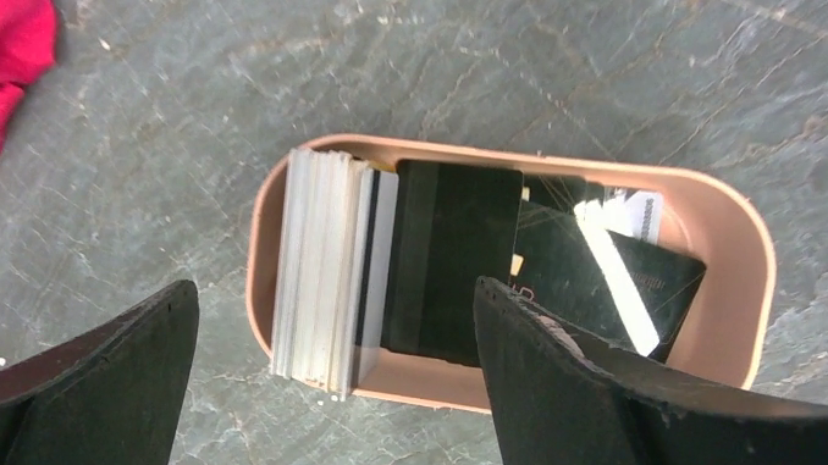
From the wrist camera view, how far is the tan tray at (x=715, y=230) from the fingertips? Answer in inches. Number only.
6.3
